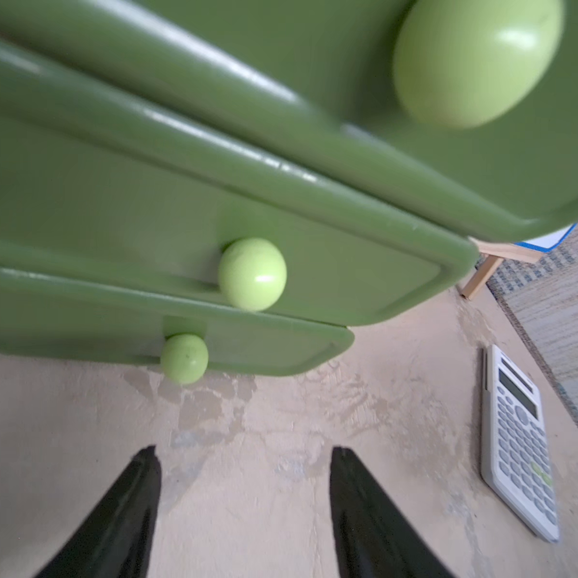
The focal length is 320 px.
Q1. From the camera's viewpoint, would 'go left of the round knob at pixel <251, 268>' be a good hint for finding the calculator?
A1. no

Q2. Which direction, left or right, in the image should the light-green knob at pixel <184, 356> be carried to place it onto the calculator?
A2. right

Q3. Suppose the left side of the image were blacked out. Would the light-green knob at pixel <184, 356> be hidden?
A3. yes

